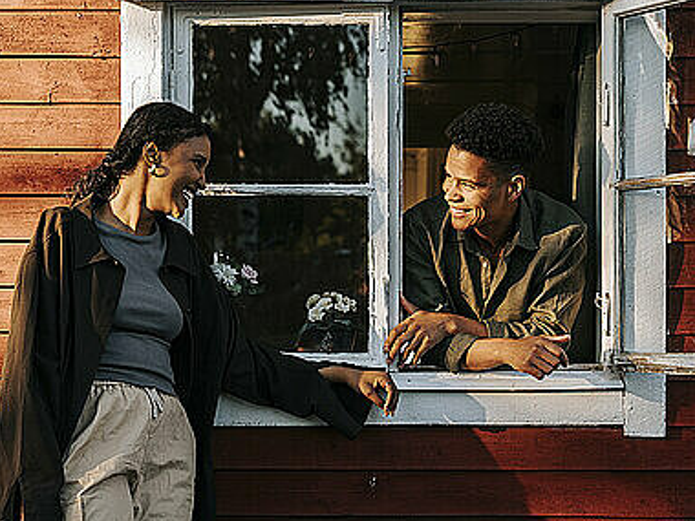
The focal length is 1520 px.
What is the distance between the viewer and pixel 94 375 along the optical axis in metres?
3.69

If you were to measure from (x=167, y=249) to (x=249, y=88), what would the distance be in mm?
1090

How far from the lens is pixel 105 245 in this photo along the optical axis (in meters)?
3.79

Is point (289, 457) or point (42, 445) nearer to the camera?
point (42, 445)

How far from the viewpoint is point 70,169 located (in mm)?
4164

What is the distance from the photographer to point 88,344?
367cm

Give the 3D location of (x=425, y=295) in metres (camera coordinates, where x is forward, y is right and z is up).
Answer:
(4.58, 0.23, -0.10)

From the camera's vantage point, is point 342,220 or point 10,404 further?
point 342,220

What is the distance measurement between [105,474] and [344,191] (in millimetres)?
1073

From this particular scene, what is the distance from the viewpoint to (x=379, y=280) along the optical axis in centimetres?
425

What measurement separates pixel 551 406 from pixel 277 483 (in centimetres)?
79

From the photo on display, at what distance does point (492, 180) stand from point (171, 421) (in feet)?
4.82

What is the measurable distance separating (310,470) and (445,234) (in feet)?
3.21

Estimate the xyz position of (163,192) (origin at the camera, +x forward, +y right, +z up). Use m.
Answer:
(3.80, -0.46, 0.17)

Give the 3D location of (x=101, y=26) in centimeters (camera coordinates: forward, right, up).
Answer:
(416, -68, 65)

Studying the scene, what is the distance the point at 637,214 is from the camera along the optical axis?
13.8 feet

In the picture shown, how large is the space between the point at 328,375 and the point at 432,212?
92 centimetres

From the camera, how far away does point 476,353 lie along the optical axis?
4.27 meters

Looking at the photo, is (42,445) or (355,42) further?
(355,42)

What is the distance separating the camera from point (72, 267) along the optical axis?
3720 millimetres

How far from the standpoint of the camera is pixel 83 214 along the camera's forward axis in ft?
12.4
